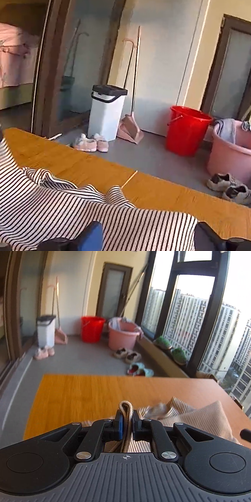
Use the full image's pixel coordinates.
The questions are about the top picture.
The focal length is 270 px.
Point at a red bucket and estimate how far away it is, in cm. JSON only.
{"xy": [187, 128], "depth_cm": 196.4}
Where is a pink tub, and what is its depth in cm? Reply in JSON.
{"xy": [238, 154], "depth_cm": 165.4}
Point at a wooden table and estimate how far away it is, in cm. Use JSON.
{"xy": [245, 226], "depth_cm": 35.3}
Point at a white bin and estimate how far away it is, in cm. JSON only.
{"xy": [106, 114], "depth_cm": 180.6}
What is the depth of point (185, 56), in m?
2.068
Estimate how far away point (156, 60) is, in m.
2.121
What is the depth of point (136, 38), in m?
2.077
